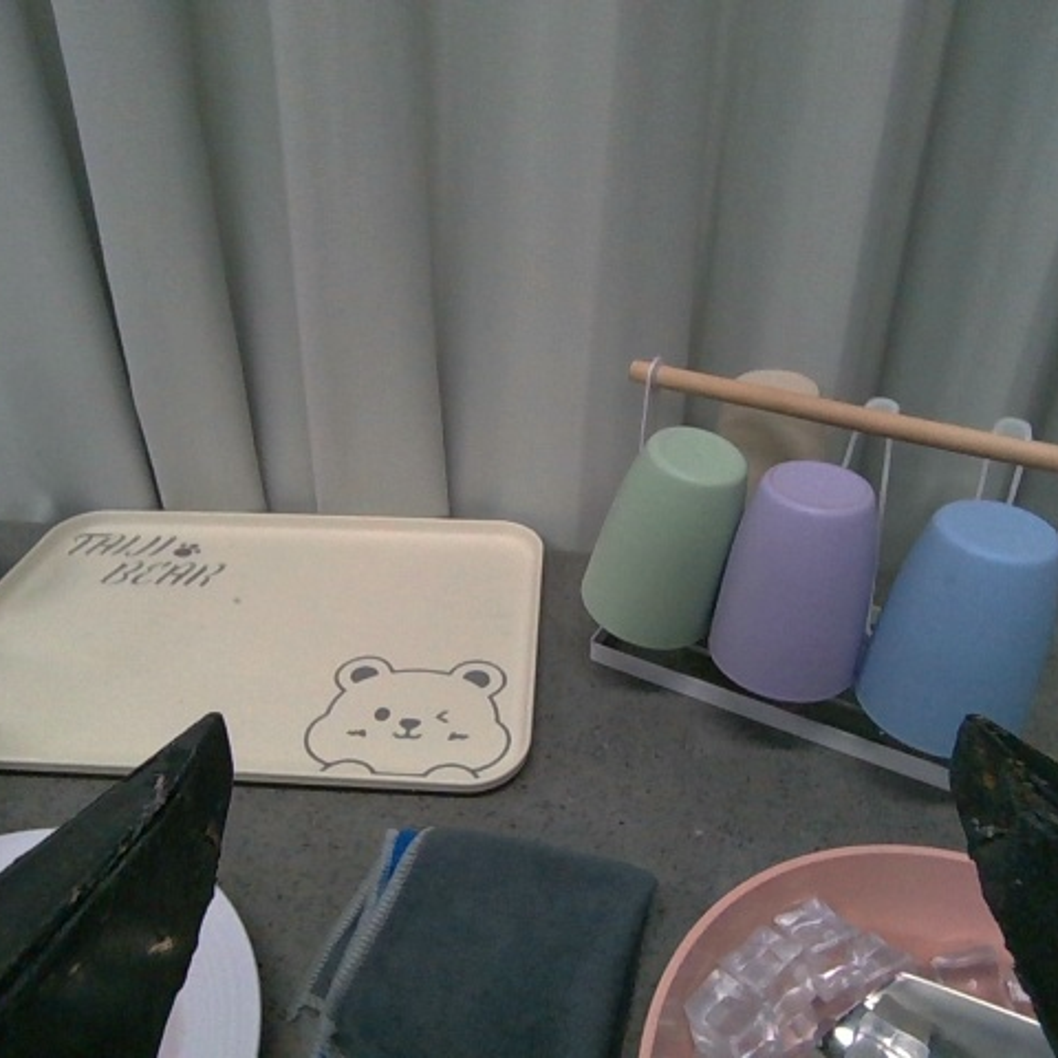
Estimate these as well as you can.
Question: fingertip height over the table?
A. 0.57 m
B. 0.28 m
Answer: B.

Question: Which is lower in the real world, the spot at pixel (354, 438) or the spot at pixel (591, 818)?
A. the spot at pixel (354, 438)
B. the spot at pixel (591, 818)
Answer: B.

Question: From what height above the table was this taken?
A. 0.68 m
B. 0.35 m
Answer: B.

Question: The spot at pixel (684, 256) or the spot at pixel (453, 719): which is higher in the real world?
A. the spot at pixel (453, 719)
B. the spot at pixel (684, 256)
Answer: B.

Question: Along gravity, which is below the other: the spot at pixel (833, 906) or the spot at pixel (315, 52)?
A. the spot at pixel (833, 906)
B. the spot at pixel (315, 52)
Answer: A.

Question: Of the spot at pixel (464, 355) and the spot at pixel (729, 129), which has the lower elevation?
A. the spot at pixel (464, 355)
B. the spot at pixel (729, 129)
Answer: A.

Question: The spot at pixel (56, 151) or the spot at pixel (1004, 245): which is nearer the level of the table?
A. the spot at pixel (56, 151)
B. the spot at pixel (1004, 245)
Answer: B.

